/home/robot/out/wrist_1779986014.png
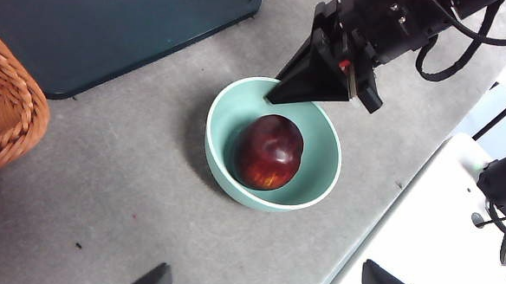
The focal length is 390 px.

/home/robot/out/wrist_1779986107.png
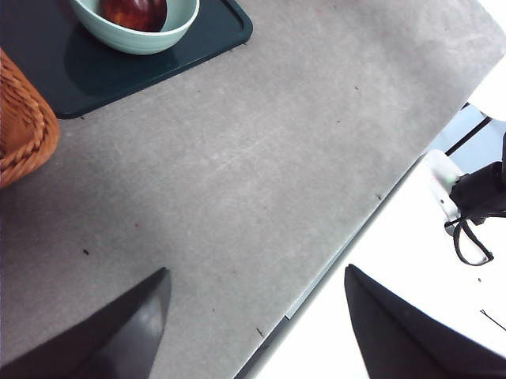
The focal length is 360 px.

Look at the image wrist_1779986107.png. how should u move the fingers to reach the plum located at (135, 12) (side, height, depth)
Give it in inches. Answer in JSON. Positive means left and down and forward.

{"left_in": 4.5, "down_in": -4.3, "forward_in": 10.2}

